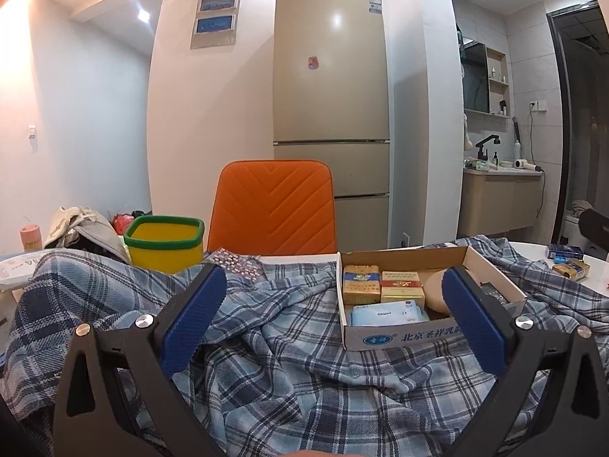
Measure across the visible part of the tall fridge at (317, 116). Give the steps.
True span ≈ 50.2 cm
Endpoints: (273, 117), (388, 115)
Apparent span = √((388 - 273)² + (117 - 115)²) = 115 px
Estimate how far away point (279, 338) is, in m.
0.24
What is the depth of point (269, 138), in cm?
152.1
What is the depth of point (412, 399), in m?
0.17
